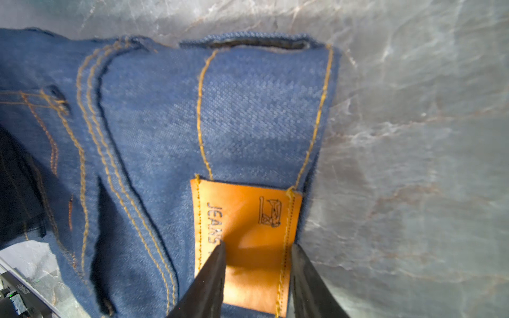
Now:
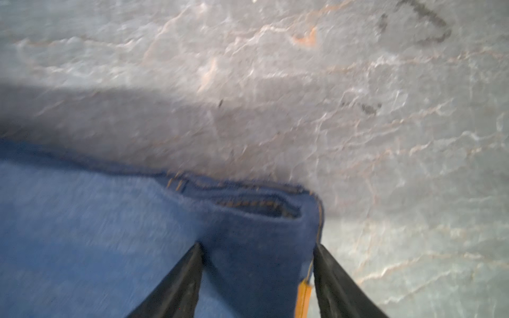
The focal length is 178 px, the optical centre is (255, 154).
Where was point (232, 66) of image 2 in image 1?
out of view
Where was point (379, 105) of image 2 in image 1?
out of view
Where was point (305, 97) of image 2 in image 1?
out of view
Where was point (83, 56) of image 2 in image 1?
out of view
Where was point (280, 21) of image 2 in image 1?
out of view
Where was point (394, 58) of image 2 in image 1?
out of view
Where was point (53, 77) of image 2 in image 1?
out of view
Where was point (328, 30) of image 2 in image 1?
out of view
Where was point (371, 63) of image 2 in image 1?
out of view
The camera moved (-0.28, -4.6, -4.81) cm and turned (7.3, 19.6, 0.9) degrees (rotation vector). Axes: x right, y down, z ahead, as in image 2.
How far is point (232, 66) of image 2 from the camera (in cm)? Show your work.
Match in image 1: out of view, so can't triangulate
Depth: about 13.2 cm
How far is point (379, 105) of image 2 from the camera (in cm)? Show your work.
Match in image 1: out of view, so can't triangulate
Depth: about 12.7 cm
